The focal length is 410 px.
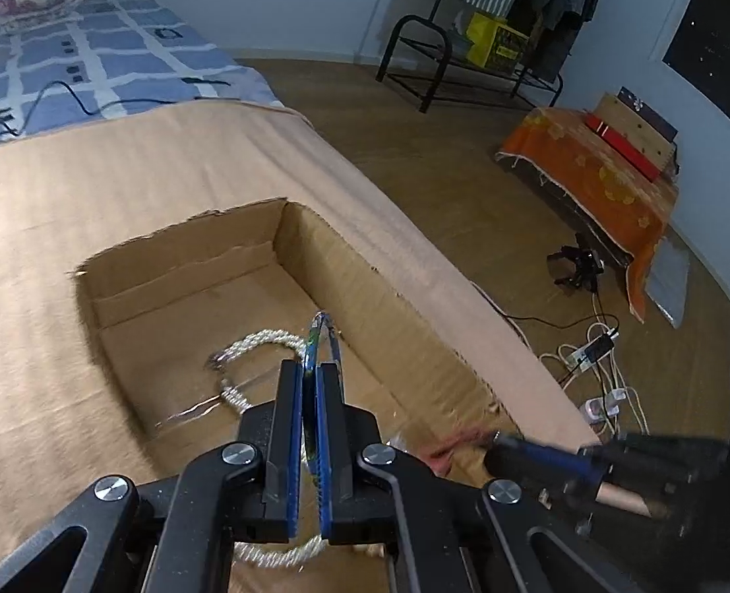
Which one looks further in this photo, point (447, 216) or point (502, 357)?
point (447, 216)

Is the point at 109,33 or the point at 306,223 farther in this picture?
the point at 109,33

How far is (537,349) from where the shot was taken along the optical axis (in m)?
0.887

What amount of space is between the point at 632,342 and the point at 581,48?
7.774ft

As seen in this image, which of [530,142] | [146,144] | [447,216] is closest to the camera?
[146,144]

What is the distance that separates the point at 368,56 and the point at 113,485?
2269mm

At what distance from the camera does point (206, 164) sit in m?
0.382

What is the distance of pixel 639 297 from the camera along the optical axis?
1.248 meters

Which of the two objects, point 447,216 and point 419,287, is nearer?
point 419,287

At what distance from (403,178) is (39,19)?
3.648 ft

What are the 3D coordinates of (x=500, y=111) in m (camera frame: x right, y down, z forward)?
(0.832, -1.061, 2.139)

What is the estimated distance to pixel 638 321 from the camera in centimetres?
118.6

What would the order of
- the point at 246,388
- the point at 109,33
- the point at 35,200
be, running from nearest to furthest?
the point at 246,388 → the point at 35,200 → the point at 109,33

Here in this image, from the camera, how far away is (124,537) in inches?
2.08

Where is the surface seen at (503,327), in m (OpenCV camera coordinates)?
(0.141, 0.032, 0.395)

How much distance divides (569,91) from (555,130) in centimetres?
163.8

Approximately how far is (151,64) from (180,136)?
31.0cm

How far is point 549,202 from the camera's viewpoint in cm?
148.0

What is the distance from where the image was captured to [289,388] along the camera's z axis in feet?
0.341

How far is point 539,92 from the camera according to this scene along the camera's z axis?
2.631 metres

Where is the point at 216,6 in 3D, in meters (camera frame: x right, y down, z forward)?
(-0.545, -1.142, 1.226)

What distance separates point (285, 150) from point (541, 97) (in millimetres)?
2972

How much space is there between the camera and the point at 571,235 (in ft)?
4.513
